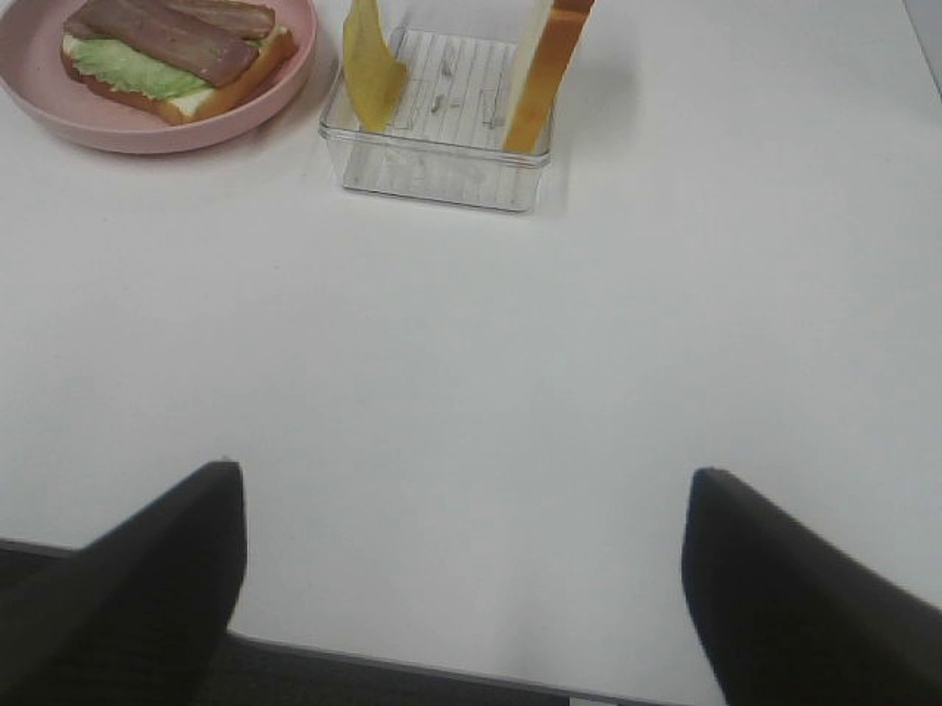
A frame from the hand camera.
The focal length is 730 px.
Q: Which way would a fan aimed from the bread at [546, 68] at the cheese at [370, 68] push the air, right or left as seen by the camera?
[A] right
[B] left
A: [B] left
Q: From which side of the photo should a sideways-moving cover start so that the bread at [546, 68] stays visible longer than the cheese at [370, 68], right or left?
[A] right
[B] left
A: [B] left
